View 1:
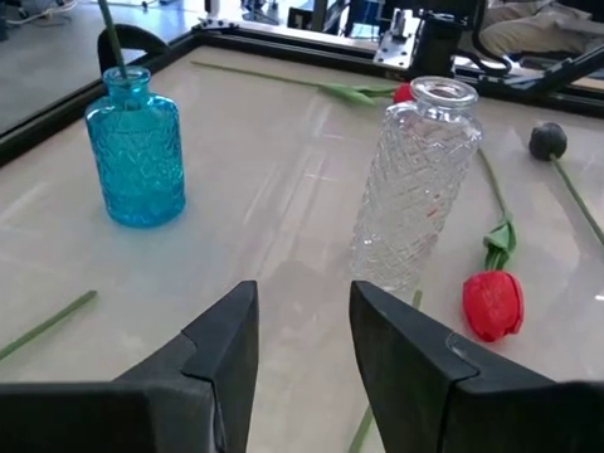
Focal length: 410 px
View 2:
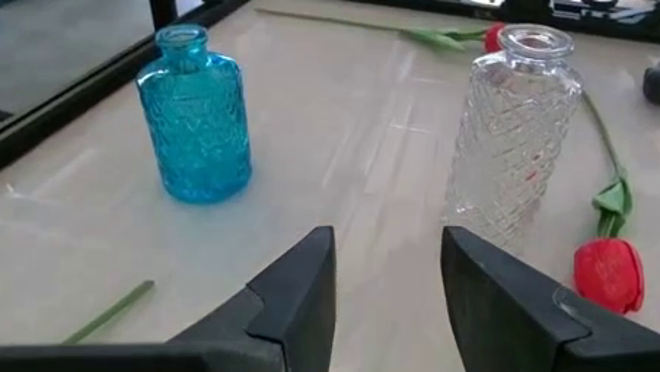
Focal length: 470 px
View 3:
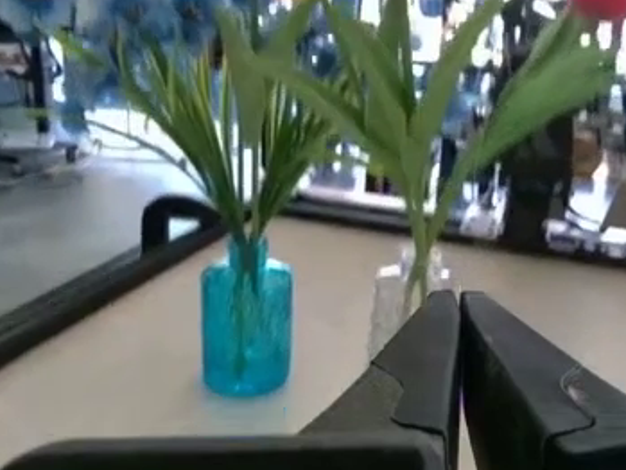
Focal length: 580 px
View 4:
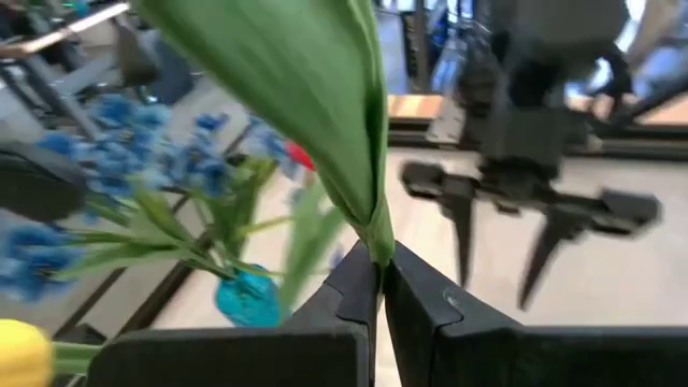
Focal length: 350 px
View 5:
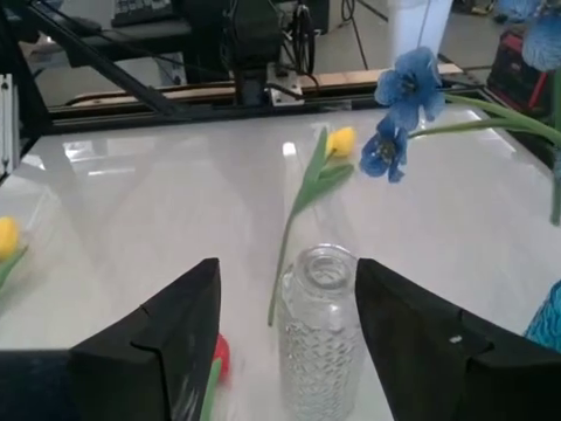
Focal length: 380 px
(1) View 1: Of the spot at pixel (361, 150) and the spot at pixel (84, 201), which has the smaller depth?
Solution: the spot at pixel (84, 201)
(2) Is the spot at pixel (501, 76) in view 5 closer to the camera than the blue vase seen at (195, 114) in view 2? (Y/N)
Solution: N
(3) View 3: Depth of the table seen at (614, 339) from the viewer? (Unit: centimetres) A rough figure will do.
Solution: 51 cm
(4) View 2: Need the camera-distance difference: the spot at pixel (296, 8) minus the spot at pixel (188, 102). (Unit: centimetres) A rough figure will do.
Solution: 33 cm
